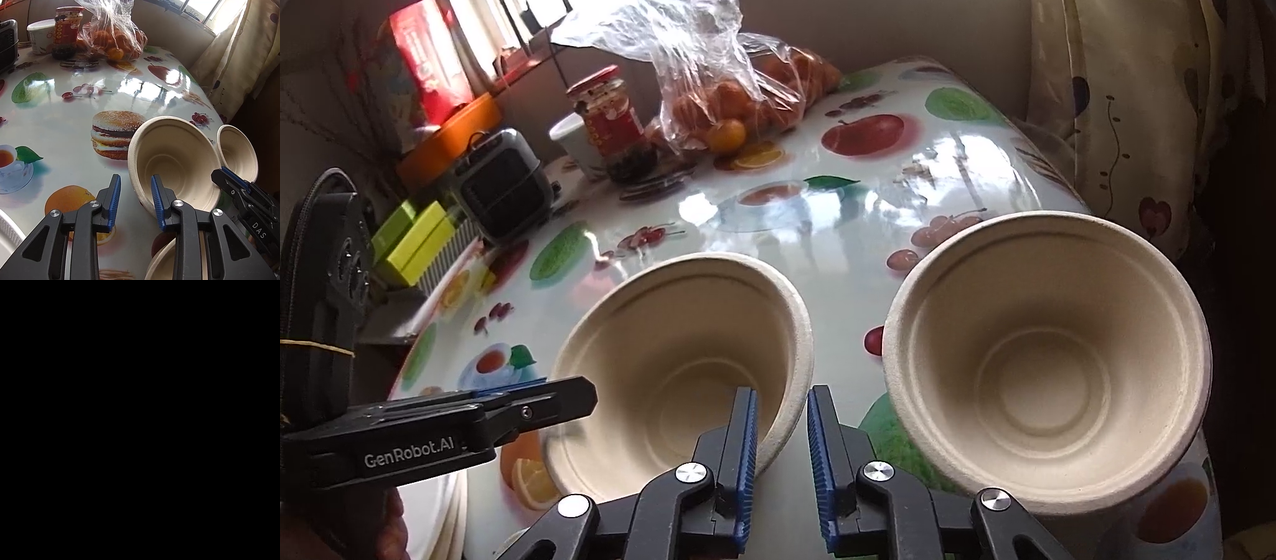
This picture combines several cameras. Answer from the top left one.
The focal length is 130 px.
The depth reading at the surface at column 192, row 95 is 0.32 metres.
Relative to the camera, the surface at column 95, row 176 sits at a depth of 0.14 metres.
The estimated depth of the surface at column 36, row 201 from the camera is 0.10 metres.
